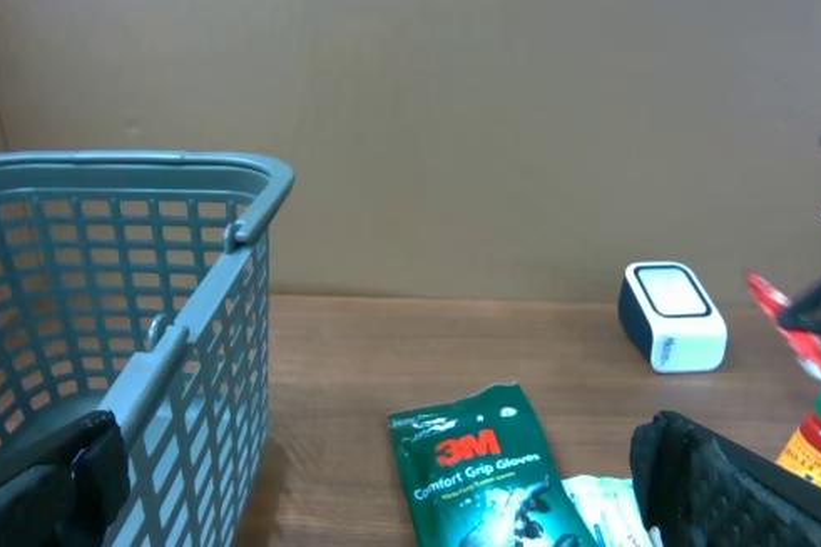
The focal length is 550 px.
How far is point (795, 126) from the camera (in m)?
0.65
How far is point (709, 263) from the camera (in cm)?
73.9
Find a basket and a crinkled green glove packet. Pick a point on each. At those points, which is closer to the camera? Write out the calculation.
Basket: at (35, 256), depth ~ 50.5 cm
Crinkled green glove packet: at (480, 480), depth ~ 45.1 cm
Comparison: 45.1 < 50.5
Closer to the camera: crinkled green glove packet
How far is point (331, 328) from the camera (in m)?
0.72
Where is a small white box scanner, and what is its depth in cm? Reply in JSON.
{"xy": [671, 315], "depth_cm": 62.6}
